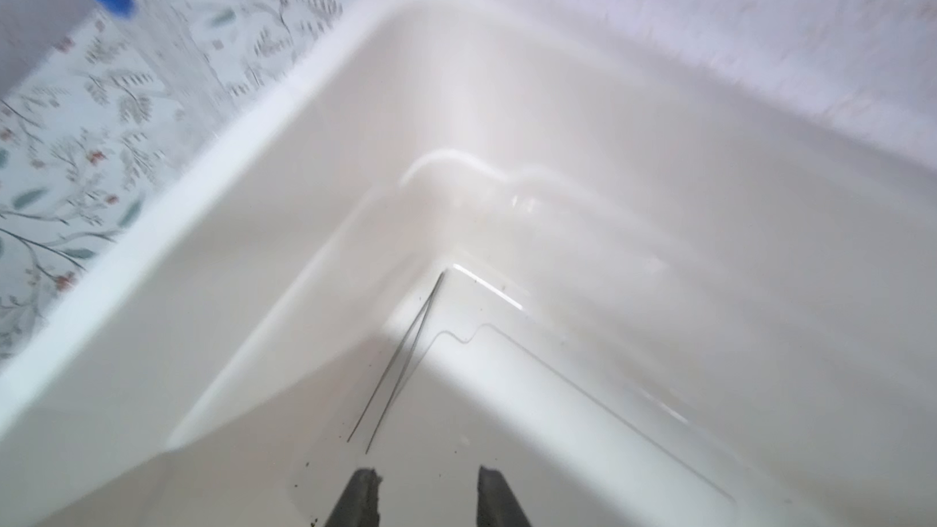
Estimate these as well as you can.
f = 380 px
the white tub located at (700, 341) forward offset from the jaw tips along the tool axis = 8.9 cm.
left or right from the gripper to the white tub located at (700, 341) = Right.
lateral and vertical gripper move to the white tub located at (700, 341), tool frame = 13.5 cm to the right, 2.4 cm down.
